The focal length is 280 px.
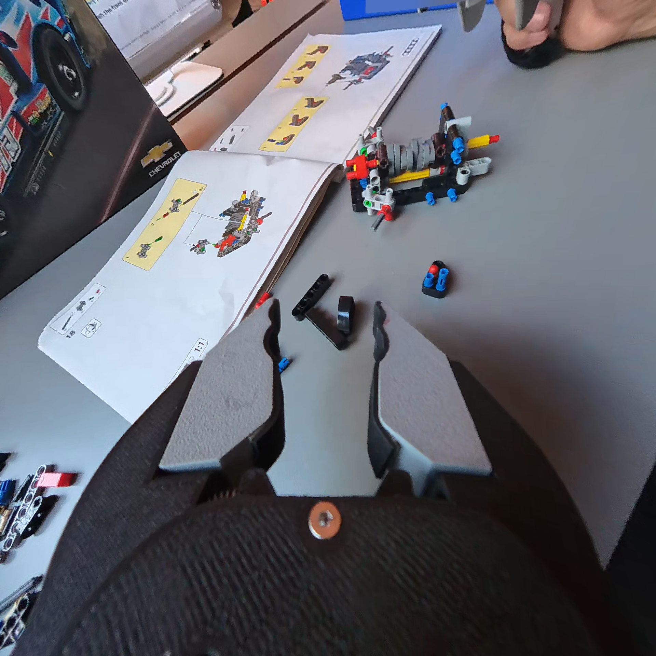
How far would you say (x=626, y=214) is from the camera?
17.4cm

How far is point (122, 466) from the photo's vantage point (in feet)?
0.20

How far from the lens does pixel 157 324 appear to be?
22.7 centimetres

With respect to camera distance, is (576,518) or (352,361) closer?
(576,518)

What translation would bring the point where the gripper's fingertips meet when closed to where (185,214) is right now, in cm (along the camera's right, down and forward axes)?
(-14.4, -10.1, 12.7)

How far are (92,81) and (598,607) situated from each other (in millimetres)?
441

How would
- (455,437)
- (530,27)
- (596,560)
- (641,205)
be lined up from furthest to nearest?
(530,27) > (641,205) > (455,437) > (596,560)

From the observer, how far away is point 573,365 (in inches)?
5.69

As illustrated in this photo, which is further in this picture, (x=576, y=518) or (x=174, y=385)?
(x=174, y=385)

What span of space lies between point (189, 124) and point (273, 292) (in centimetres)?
34.7

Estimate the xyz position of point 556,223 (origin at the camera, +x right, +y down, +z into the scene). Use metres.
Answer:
(0.152, -0.069, 0.183)

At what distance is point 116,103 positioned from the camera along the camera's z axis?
278mm

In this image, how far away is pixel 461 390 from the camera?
0.268ft

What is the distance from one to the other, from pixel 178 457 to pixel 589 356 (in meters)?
0.19

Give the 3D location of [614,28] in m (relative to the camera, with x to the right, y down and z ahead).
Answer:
(0.237, -0.248, 0.228)

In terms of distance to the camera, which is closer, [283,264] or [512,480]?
[512,480]

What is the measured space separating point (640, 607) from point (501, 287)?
5.81 inches

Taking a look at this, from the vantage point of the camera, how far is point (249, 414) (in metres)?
0.07

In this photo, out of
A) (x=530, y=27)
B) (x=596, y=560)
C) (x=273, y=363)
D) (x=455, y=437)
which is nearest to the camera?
(x=596, y=560)

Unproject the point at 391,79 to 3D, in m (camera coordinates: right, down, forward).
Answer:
(0.069, -0.272, 0.301)

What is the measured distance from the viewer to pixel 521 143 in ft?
0.72

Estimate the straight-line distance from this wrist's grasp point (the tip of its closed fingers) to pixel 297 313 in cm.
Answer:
5.0

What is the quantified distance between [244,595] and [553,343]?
0.585ft

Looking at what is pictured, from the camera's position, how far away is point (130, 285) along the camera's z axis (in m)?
0.26

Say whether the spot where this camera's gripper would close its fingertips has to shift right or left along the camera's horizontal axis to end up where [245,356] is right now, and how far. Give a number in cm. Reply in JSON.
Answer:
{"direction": "left", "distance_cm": 2.8}

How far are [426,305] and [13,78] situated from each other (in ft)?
1.27

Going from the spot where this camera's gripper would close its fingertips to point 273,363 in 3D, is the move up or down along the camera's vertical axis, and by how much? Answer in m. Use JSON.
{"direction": "down", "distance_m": 0.027}
